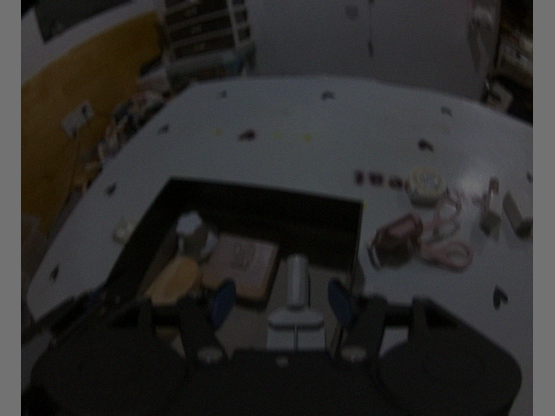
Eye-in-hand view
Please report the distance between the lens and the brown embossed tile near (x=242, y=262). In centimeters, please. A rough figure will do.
22 cm.

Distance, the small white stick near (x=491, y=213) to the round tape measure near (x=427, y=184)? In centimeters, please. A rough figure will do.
Estimated: 9 cm.

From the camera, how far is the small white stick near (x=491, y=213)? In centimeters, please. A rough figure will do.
20 cm.

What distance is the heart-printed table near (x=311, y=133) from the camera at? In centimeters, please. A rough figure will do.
Maybe 37 cm.

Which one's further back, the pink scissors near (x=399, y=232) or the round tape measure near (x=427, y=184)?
The round tape measure is farther.

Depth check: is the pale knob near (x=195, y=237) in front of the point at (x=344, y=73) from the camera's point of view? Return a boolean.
True

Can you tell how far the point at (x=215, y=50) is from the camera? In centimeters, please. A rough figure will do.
That's 86 cm.

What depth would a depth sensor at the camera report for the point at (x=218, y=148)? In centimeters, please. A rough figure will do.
It's about 38 cm away.

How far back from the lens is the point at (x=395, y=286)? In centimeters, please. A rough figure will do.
Around 20 cm.

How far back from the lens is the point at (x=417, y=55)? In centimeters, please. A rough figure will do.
I'd say 78 cm.

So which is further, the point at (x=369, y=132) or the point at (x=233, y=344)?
The point at (x=369, y=132) sits farther back.

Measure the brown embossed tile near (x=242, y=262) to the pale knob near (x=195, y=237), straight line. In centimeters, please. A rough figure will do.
About 6 cm, straight-line.

